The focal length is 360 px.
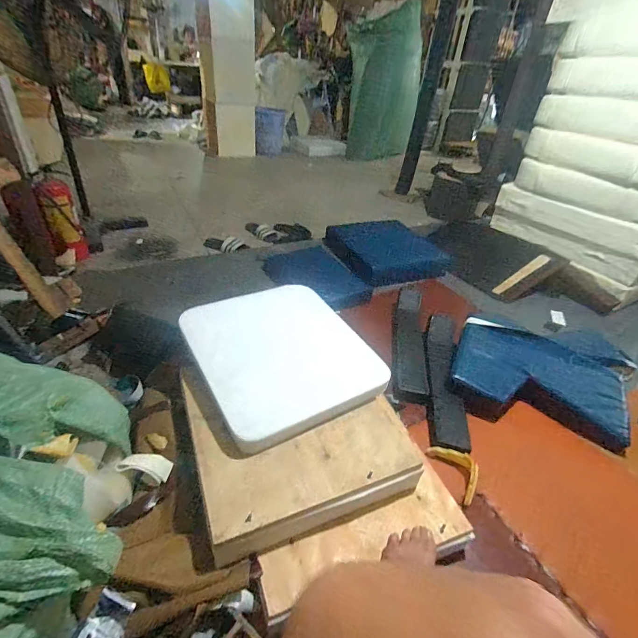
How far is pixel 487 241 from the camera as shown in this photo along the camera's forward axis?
87.00 inches

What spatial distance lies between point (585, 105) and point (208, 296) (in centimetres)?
201.6

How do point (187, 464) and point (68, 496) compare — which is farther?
point (187, 464)

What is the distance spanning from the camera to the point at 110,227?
199.6cm

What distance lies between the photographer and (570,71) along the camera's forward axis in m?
1.78

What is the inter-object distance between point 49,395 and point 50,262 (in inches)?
58.65

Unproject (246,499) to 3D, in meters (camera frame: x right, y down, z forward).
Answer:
(-0.142, 0.351, 0.707)

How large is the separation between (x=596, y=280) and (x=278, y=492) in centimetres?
183.9

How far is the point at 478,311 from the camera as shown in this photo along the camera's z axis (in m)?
1.66

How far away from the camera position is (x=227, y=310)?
1033 mm

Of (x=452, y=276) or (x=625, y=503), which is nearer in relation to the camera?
(x=625, y=503)

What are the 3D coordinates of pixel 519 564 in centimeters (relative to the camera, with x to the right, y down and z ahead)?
(46.8, 57.3, 84.7)

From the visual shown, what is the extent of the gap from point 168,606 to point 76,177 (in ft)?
6.86

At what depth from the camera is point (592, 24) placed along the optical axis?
1673 mm

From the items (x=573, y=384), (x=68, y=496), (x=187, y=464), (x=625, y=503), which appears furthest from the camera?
(x=573, y=384)

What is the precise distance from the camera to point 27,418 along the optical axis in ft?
2.23

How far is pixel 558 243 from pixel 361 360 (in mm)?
1442

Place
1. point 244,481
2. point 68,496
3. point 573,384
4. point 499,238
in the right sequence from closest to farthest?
point 68,496
point 244,481
point 573,384
point 499,238

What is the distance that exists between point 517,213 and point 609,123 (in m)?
0.50

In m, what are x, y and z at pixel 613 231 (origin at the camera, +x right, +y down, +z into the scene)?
(1.331, -0.397, 1.642)

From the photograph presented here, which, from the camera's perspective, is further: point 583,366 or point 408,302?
point 408,302

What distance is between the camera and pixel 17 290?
1.56 meters

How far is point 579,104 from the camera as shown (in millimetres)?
1723
